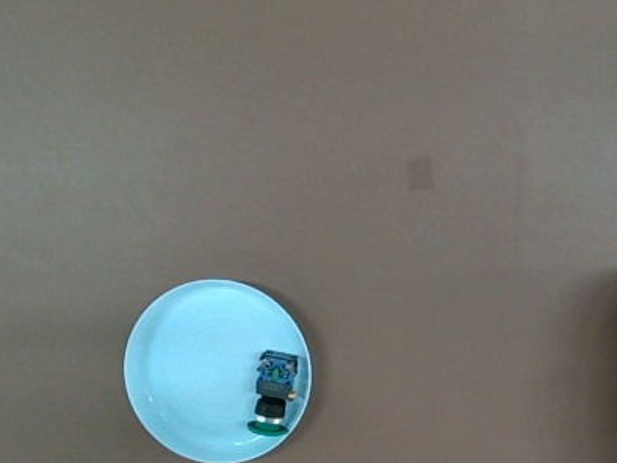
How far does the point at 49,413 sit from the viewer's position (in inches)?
25.28

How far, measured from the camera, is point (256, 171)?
60.9 cm

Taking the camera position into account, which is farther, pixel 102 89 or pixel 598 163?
pixel 102 89

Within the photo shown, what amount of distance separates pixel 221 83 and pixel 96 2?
14.3 centimetres

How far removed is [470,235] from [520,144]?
98 millimetres

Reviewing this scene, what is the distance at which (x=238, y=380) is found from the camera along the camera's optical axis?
608 mm

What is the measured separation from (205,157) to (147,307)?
156 mm

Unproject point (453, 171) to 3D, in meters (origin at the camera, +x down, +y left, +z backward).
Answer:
(-0.057, -0.139, -0.579)

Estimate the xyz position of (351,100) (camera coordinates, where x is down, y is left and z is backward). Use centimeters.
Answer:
(-12.3, -4.3, -59.4)

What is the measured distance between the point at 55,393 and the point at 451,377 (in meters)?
0.404

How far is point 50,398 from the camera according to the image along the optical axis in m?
0.642

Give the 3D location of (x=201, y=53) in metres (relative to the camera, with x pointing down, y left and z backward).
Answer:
(-0.168, 0.100, -0.617)

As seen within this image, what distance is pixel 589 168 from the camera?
1.833ft

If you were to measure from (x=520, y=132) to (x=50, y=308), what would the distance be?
49.7cm

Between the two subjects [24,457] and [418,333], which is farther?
[24,457]

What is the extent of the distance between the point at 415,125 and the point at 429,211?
8.3 cm

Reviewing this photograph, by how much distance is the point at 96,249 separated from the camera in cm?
63.4

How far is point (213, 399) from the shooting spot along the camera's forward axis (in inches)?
24.10

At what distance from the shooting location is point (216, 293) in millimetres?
611

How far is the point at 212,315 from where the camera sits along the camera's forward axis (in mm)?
612

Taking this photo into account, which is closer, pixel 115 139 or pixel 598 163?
pixel 598 163
